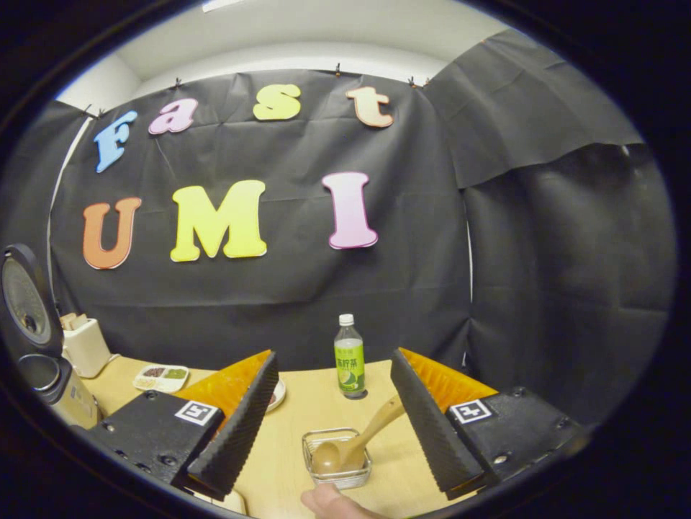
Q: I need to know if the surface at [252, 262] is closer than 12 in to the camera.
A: no
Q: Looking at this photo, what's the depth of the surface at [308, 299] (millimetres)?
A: 730
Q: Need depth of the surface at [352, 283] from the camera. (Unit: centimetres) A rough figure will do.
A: 75
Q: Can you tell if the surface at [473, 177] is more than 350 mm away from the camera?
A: yes
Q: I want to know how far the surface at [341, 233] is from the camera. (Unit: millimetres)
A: 759
